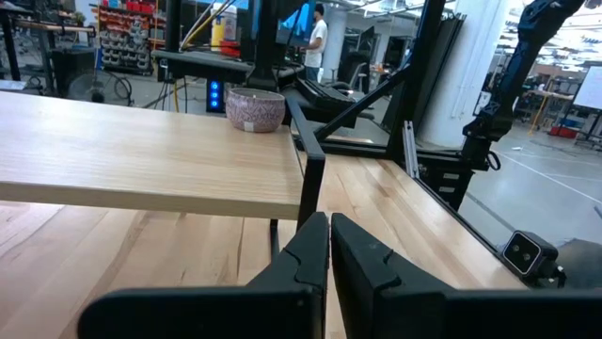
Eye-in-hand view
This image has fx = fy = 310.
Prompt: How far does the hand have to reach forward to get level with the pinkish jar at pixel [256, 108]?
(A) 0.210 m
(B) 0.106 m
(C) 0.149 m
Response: A

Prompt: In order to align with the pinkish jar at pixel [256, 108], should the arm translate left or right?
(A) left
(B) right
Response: A

